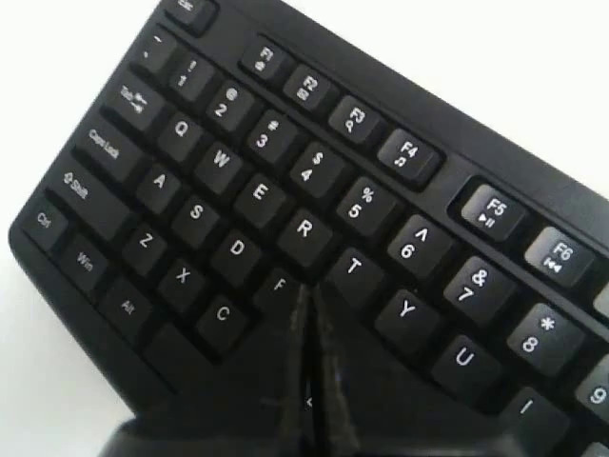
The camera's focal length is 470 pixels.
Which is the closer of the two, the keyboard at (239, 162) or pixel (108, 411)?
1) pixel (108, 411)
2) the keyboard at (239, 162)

2

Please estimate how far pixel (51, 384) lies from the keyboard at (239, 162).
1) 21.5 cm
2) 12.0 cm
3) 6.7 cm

2

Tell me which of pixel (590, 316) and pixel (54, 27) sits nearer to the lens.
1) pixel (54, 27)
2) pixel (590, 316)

2

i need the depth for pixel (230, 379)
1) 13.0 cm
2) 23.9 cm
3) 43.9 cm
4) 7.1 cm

4

